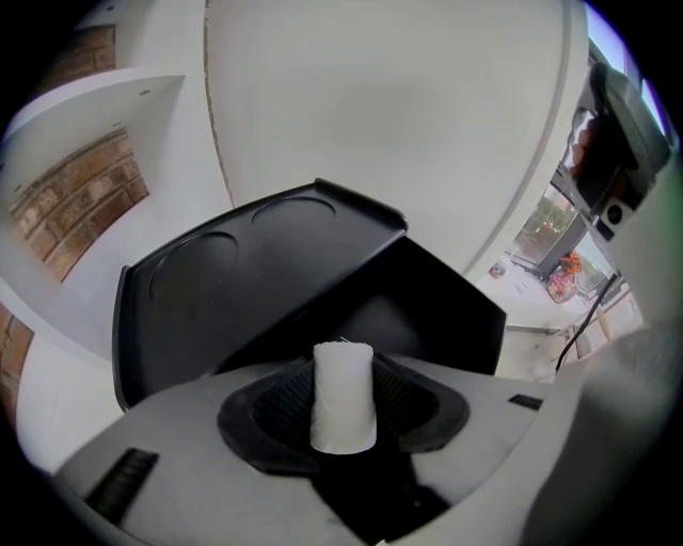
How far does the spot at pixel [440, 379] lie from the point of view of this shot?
roughly 5.1 centimeters
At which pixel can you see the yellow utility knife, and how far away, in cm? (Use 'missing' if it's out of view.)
missing
